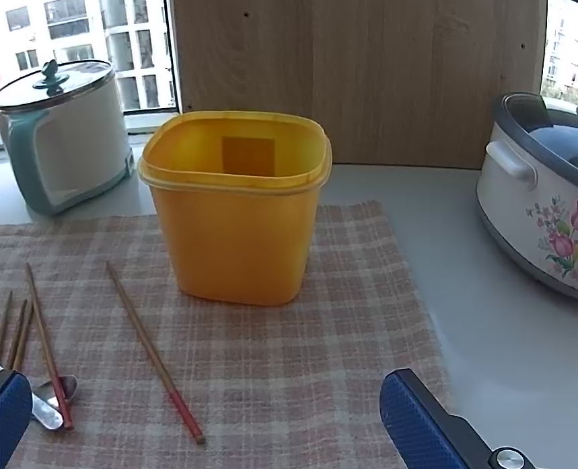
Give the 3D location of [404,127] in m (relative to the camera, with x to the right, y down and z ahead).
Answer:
(0.168, -0.151, 0.561)

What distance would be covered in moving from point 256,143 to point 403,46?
11.11 inches

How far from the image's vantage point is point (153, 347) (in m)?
0.323

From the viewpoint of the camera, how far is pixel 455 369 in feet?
1.072

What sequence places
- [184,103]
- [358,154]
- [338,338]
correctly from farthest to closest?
1. [358,154]
2. [184,103]
3. [338,338]

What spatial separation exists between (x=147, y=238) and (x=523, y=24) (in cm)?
60.8

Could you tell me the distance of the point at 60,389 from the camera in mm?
272

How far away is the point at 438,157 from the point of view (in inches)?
23.23

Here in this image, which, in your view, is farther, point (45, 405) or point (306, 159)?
point (306, 159)

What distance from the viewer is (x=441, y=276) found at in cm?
41.4

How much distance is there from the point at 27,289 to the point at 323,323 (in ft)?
0.978

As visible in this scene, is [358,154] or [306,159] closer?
[306,159]

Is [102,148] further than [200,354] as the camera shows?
Yes

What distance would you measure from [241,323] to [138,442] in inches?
5.38

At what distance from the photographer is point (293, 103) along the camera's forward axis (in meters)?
0.530

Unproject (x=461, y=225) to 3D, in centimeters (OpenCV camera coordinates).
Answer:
(21.8, -1.3, 48.7)

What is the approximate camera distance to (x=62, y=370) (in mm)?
296

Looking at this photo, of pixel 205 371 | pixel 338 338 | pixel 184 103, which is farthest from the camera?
pixel 184 103

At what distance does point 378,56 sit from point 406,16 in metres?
0.071

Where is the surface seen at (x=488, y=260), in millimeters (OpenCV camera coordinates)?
(233, 27, 440)

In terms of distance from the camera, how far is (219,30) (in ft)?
1.541

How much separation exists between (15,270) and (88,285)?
10.0 centimetres

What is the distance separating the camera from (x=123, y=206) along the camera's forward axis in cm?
47.9
